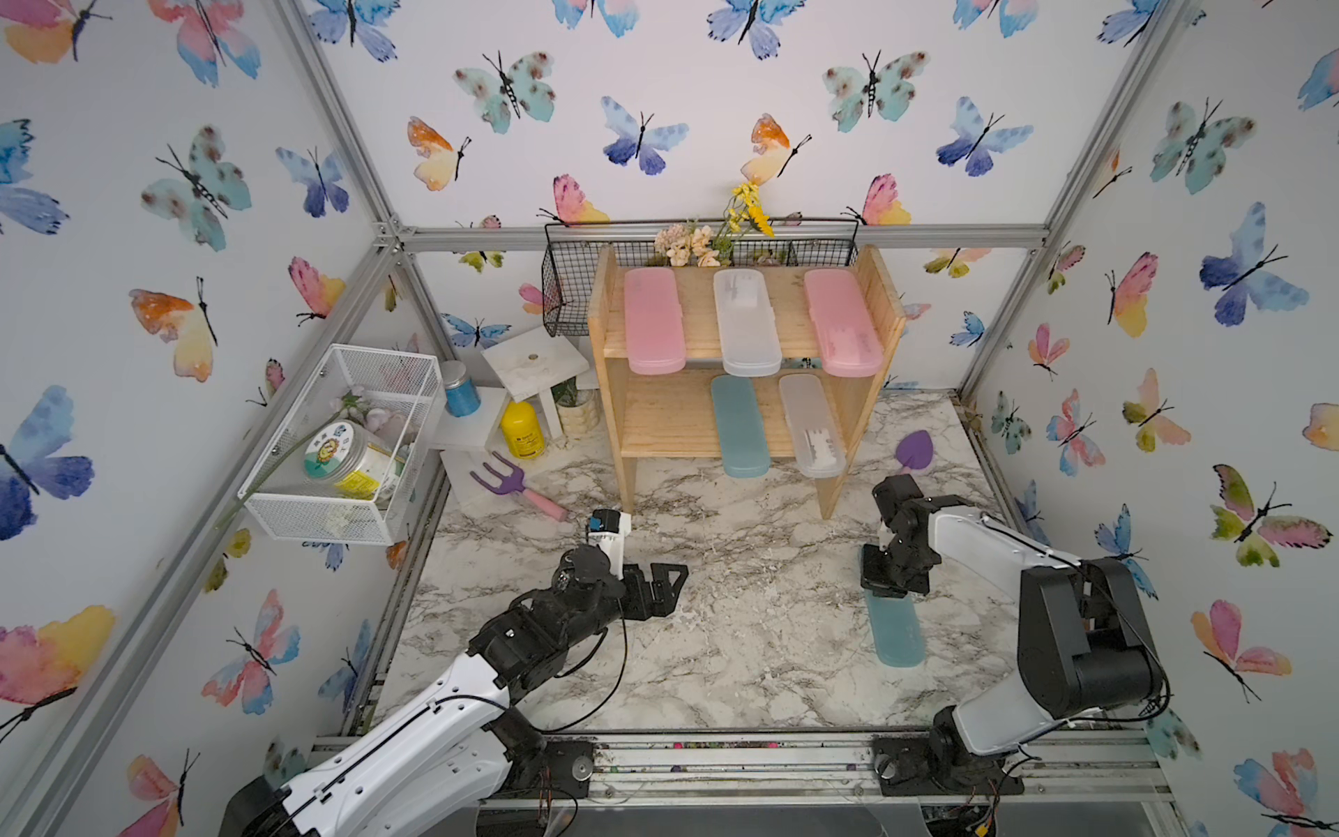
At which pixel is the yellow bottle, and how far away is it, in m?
(522, 433), 1.035 m
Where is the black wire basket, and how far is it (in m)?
(571, 252), 0.958 m
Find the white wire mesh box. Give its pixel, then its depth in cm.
(344, 464), 63.4 cm
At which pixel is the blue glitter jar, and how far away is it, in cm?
(462, 397), 96.2 cm
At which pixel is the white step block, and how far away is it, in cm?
(460, 441), 96.7 cm
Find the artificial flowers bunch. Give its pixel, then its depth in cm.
(681, 245), 83.9 cm
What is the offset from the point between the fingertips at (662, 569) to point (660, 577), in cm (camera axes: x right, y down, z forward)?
0.4, -1.4, -9.8
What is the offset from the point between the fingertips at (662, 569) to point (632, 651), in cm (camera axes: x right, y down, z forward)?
-5.3, 15.5, 8.7
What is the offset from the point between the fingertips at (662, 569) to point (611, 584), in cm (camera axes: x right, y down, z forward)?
-4.8, -2.7, -18.3
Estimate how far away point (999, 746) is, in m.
0.604
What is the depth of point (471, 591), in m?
0.928
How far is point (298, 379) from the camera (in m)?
0.706
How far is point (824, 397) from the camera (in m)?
0.919
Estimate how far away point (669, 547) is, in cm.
98.9
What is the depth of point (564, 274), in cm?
99.2
